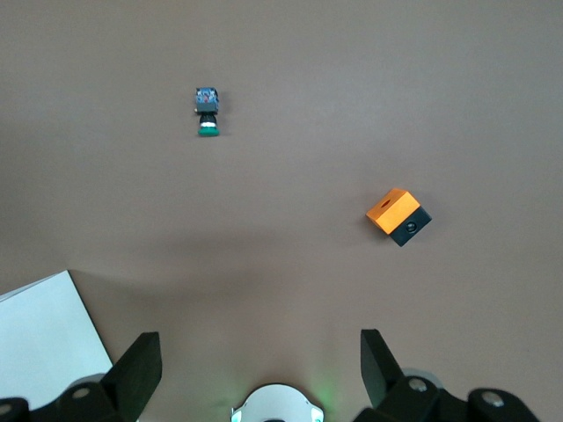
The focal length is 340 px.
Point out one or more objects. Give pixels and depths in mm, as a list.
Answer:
- green-capped switch (208, 112): 595 mm
- orange block (398, 216): 565 mm

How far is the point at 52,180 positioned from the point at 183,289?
0.322 meters

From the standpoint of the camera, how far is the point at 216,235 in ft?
2.138

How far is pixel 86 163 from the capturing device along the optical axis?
632 mm

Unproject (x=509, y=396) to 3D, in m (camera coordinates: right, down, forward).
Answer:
(0.065, 0.053, 0.097)

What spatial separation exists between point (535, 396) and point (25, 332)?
95.3 centimetres

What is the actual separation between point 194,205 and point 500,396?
0.597 meters

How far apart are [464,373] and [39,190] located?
0.917 meters

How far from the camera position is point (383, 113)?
61.5 centimetres

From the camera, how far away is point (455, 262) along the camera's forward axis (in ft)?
2.152

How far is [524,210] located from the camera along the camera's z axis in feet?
2.096

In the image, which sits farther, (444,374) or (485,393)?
(444,374)

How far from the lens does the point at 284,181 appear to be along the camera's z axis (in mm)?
635

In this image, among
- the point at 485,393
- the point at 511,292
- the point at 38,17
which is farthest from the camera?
the point at 511,292

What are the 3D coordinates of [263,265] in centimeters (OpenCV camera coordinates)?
(-3.9, 10.4, 66.0)

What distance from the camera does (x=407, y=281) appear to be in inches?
26.10

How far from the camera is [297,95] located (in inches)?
24.07

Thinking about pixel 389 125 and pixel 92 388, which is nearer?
pixel 92 388
